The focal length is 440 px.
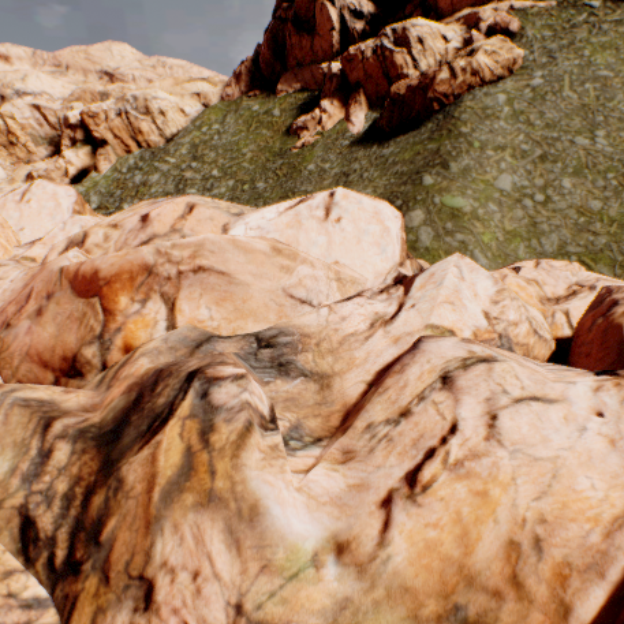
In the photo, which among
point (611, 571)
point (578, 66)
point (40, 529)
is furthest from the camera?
point (578, 66)

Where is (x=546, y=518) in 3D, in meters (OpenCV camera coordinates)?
(2.86, 2.52, 5.04)

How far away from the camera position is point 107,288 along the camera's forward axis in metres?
9.29

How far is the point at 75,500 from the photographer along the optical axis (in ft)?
21.5

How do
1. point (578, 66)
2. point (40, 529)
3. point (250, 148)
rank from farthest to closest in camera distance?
point (250, 148) > point (578, 66) > point (40, 529)

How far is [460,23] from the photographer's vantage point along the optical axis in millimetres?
42630

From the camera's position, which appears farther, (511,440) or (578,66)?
(578,66)

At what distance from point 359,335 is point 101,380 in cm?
545

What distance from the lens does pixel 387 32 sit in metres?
41.8

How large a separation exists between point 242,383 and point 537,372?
194 inches

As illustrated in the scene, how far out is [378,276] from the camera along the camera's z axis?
1214 centimetres

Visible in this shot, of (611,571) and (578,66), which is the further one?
(578,66)

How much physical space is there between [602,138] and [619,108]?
3.41 metres

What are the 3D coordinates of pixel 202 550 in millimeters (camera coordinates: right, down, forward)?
(-1385, 3055, 5386)

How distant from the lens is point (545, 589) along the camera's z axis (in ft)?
14.8

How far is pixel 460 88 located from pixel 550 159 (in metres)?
9.89

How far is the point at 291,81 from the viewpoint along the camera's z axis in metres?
52.0

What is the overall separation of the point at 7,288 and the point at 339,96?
129ft

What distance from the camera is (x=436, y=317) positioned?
370 inches

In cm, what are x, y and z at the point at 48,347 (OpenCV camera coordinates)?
(-574, 82, 972)

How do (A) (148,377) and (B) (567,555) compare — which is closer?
(B) (567,555)

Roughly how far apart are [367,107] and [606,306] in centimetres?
3707

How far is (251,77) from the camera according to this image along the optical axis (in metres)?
55.2
